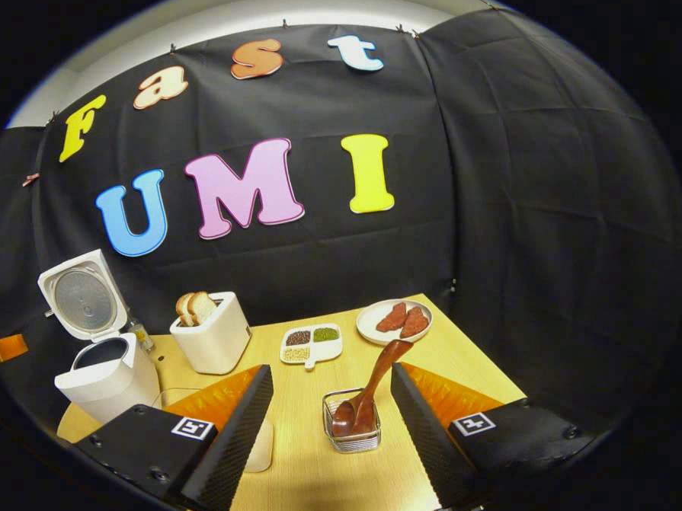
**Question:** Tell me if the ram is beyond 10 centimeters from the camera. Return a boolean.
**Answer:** not in the image

